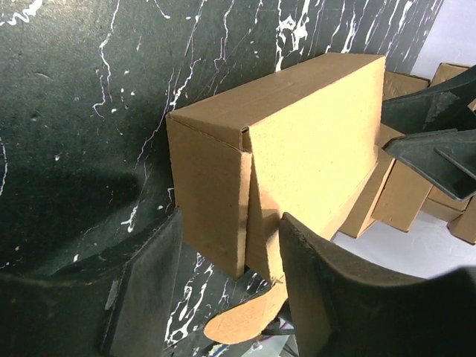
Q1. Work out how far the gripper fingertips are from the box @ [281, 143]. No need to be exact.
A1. 2in.

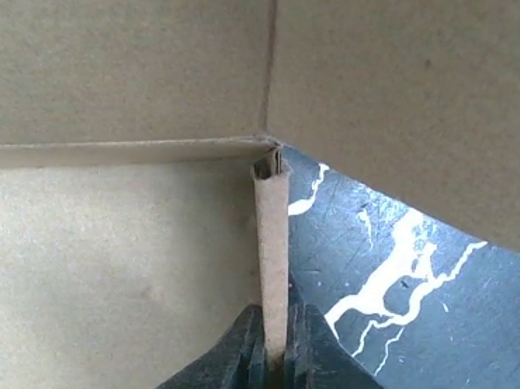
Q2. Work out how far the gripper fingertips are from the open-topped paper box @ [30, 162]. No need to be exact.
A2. 3in.

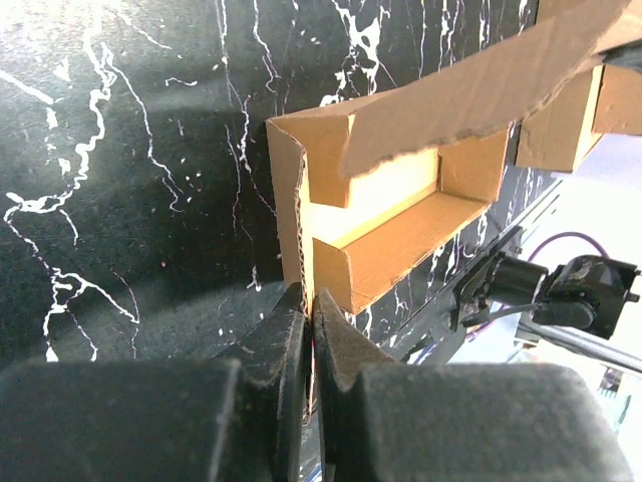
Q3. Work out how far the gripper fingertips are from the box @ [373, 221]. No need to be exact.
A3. 5in.

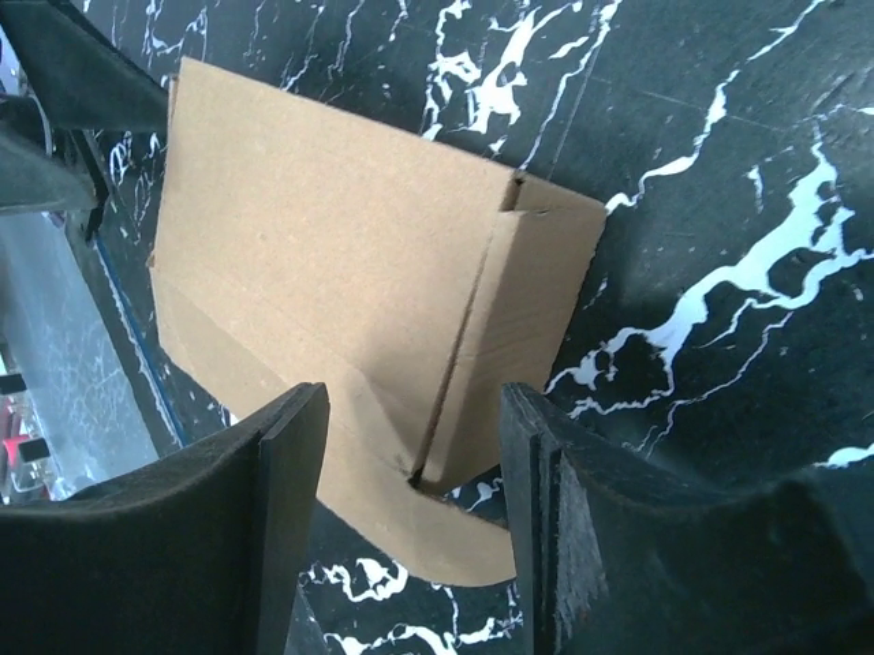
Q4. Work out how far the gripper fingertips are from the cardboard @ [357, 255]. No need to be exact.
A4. 2in.

